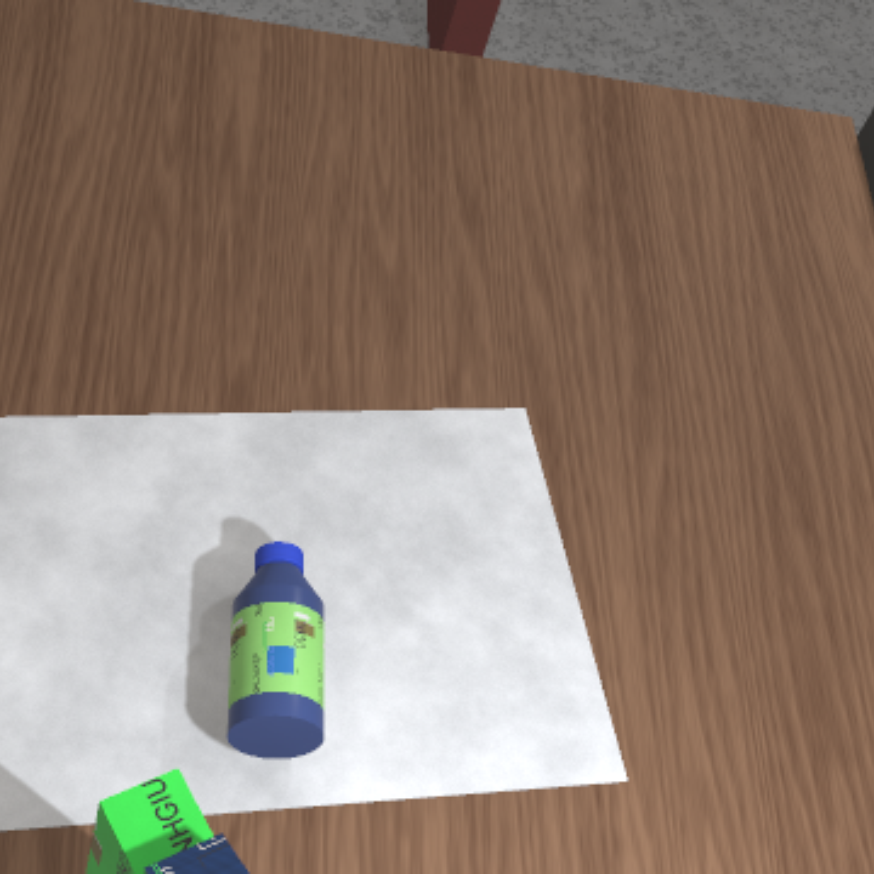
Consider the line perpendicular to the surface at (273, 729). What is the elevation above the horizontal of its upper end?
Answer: 0°
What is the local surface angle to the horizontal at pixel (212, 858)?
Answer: 17°
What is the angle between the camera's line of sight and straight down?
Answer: 39°
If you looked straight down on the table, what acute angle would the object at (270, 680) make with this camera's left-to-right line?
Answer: 88°
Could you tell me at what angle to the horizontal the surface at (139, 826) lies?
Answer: 0°
